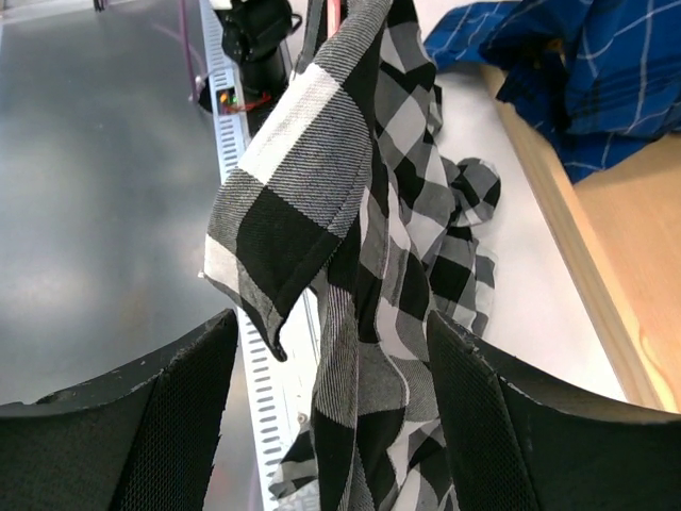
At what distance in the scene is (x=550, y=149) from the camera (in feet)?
1.643

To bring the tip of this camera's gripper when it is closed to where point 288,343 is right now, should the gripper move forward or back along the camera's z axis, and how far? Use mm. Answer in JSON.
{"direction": "forward", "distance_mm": 329}

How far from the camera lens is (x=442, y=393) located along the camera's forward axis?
0.127 m

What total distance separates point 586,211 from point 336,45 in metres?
0.502

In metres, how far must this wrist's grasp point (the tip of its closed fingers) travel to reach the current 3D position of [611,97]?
0.404

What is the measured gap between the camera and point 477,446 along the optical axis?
0.094 meters

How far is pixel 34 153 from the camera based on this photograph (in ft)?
1.966

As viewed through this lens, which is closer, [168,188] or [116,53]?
[168,188]

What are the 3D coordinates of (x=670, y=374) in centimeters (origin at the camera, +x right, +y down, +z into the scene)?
(35.4, 12.3, 44.1)

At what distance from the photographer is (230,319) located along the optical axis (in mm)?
137

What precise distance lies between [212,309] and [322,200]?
1.328 ft

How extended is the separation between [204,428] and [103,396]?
0.140ft

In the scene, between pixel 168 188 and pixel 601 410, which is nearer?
pixel 601 410

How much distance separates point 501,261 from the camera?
1.658 feet

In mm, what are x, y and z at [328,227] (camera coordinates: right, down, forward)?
(-4, -10, 130)

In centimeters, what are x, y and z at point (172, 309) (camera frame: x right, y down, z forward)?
(-20.2, 6.0, 50.0)

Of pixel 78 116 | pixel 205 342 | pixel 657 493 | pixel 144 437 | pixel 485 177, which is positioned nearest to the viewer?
pixel 657 493

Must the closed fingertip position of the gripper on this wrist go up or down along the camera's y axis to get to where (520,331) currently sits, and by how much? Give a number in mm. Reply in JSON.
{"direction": "down", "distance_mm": 62}

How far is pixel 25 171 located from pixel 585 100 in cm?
71.5

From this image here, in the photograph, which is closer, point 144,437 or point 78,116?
point 144,437

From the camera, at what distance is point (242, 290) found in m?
0.148

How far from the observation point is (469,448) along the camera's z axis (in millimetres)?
98

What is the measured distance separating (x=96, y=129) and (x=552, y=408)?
70.7cm

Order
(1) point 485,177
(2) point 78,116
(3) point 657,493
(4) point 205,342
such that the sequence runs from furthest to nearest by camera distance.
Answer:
(2) point 78,116
(1) point 485,177
(4) point 205,342
(3) point 657,493

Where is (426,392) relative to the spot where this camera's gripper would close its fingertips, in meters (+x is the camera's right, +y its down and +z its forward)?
(0.044, 0.042, 0.046)

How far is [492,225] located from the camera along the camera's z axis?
0.524m

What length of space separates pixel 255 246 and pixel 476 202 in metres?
0.382
